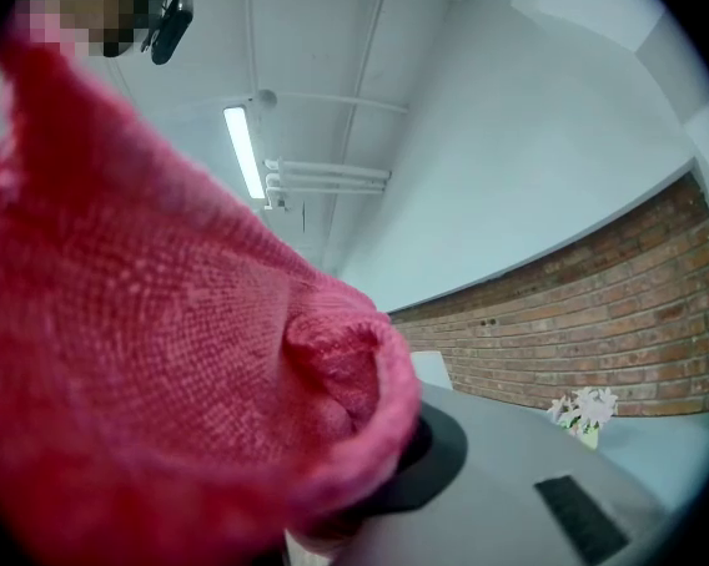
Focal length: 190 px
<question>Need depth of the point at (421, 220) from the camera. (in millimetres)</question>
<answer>1380 mm.</answer>
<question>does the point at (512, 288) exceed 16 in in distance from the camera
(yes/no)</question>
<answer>Yes.</answer>
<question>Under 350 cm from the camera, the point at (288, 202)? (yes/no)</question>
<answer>Yes.</answer>
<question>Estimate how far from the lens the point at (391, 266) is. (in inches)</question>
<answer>Its depth is about 75.4 in.</answer>
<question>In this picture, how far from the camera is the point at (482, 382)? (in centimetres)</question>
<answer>The camera is 94.4 cm from the point at (482, 382).</answer>
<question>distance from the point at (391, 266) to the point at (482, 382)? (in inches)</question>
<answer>That's roughly 50.9 in.</answer>
